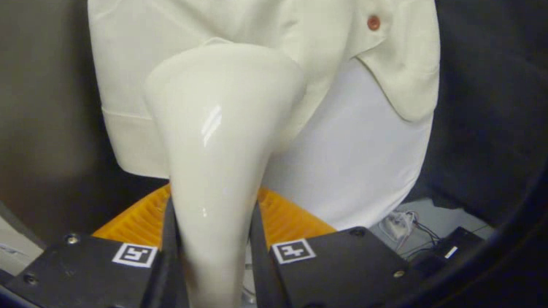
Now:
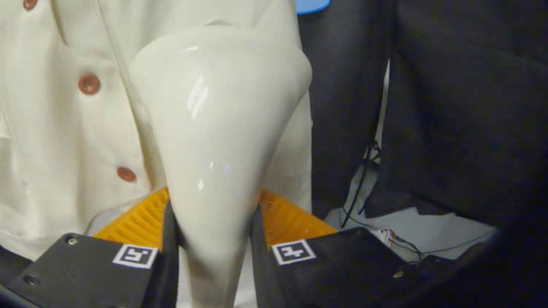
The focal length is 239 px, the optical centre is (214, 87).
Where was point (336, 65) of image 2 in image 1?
hidden
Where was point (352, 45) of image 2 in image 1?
hidden
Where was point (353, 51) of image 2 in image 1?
hidden
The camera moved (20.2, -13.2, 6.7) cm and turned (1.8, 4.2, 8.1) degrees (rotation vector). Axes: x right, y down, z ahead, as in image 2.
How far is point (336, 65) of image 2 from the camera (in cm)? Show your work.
In image 1: hidden, so can't triangulate
Depth by eye ≈ 47.8 cm
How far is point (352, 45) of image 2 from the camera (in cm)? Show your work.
In image 1: hidden, so can't triangulate
Depth by eye ≈ 47.1 cm
